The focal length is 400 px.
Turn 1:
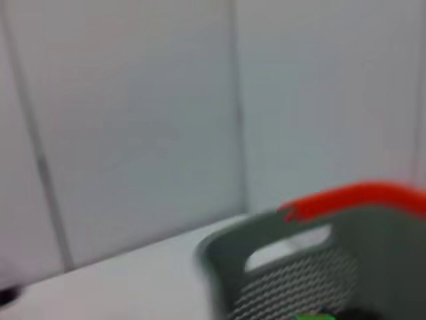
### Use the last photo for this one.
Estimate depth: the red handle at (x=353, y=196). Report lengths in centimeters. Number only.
46.9

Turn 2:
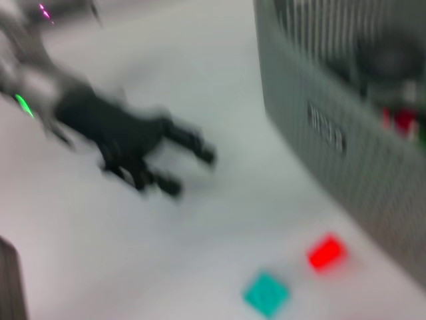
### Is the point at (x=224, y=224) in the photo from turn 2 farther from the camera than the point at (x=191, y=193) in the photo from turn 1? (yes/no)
No

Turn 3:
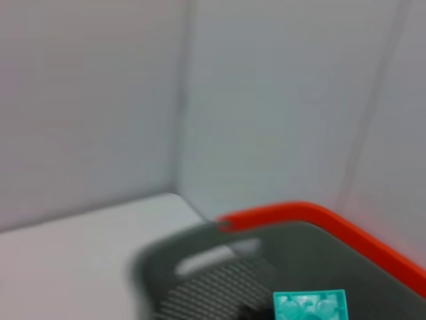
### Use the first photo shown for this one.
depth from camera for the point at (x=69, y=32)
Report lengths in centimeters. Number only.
62.4

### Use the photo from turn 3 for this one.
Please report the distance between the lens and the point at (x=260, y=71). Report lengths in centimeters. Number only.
55.6

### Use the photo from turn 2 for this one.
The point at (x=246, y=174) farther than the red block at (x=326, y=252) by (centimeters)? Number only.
6.9

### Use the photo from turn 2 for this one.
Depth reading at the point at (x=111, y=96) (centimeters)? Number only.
54.5

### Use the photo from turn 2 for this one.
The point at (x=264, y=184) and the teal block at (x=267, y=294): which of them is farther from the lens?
point at (x=264, y=184)

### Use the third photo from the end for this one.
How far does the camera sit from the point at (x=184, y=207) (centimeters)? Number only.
79.7

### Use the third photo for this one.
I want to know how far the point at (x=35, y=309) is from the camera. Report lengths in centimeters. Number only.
53.8

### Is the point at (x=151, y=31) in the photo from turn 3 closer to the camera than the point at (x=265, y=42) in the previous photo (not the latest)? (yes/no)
No

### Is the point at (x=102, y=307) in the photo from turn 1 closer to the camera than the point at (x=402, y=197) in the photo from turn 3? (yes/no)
No

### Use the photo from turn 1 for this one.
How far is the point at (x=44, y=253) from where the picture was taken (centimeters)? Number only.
71.5

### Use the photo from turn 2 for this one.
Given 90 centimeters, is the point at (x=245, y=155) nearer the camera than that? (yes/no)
Yes

